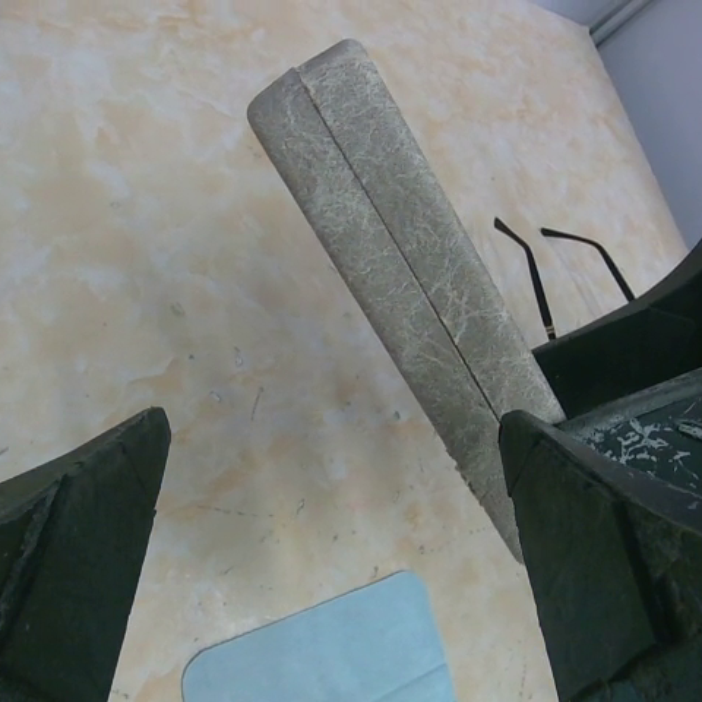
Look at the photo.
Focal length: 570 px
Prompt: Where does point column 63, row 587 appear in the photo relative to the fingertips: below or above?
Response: Below

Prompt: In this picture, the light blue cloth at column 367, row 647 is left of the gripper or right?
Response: Right

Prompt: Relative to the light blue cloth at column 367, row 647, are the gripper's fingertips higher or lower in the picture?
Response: Higher

